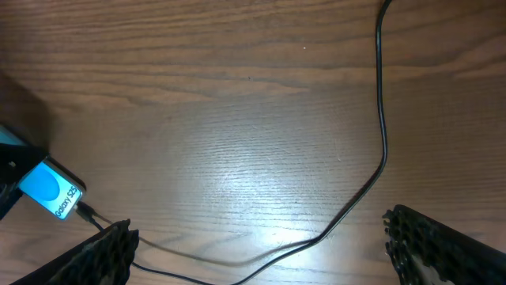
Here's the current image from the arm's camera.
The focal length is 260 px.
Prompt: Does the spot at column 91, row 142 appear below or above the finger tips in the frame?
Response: above

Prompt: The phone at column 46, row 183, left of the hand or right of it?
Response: left

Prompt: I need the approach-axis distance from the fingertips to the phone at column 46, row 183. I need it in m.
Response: 0.214 metres

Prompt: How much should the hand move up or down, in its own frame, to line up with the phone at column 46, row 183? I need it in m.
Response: 0.122 metres down

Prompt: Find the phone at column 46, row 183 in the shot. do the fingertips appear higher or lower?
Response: lower

